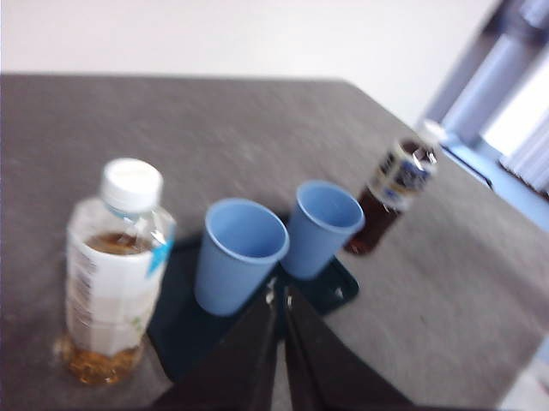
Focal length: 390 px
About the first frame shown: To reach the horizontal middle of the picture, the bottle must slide right.
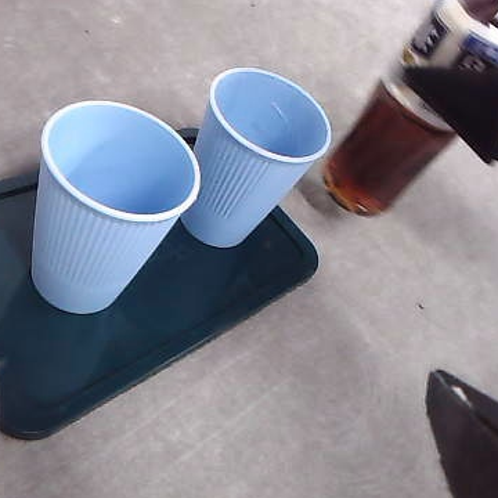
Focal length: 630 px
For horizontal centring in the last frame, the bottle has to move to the left.
